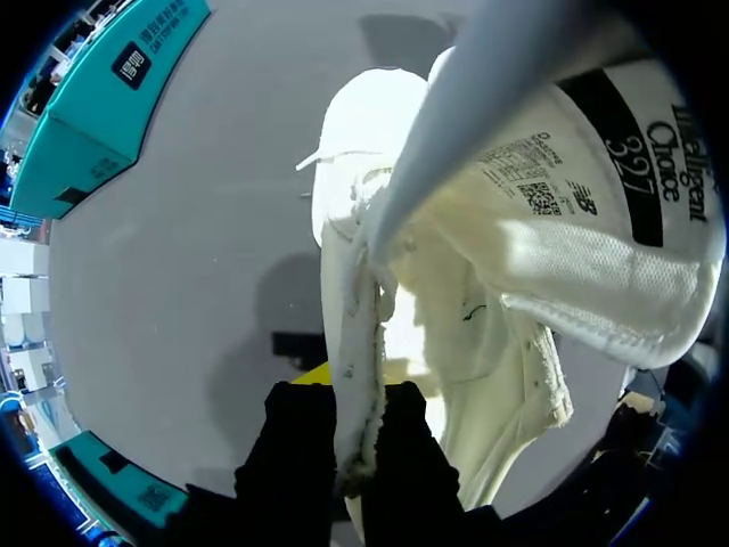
Depth to the spot at x=230, y=326, please. Answer in meters.
Answer:
~0.156 metres
Depth to the spot at x=216, y=278, please. Answer in meters.
Answer:
~0.157 metres
Depth to the spot at x=280, y=268, please. Answer in meters.
Answer:
~0.157 metres
Depth to the spot at x=259, y=161, please. Answer in meters.
Answer:
~0.160 metres
Depth to the spot at x=251, y=344, please. Answer in meters.
Answer:
~0.155 metres
